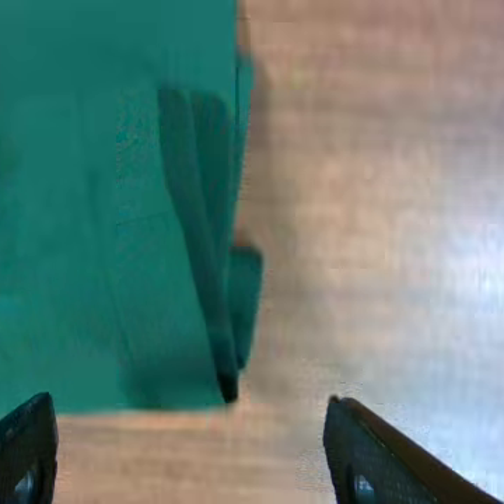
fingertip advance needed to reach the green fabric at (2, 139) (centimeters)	8.1
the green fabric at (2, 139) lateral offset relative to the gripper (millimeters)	67 left
